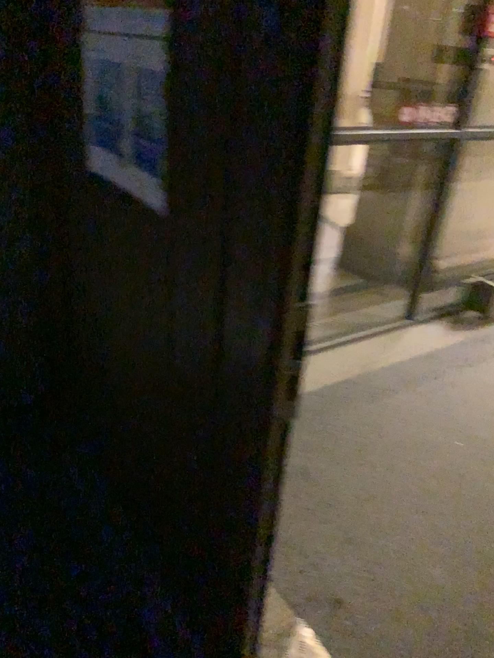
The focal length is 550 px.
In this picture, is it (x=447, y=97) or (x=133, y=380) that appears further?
(x=447, y=97)

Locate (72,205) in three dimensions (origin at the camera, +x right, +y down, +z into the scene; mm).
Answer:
(-501, -335, 1572)

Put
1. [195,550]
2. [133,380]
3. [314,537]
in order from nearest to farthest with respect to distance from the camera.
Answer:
[195,550]
[133,380]
[314,537]

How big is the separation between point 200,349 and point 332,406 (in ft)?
5.39

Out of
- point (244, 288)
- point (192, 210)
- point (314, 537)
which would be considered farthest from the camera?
point (314, 537)

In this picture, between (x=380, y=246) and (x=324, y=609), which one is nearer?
(x=324, y=609)

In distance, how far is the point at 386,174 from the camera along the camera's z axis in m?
3.98

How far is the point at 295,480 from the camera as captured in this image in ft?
6.88

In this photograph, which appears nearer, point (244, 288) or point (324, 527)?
point (244, 288)

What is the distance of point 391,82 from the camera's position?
12.1 feet

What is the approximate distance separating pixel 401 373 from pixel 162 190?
2.16 meters

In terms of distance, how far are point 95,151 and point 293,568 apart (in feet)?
4.52

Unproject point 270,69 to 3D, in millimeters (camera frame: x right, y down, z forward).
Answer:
(31, -323, 697)

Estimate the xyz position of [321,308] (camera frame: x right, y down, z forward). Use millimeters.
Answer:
(483, -86, 3490)

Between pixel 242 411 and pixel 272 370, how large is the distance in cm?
17

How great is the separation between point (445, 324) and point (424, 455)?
1.39 meters

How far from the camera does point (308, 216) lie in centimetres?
72

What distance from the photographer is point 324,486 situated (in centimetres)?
209

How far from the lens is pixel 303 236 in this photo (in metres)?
0.73

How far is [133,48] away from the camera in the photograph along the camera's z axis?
1066 mm

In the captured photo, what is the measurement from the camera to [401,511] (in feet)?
6.57

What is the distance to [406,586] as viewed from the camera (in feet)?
5.67

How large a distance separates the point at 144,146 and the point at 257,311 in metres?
0.49
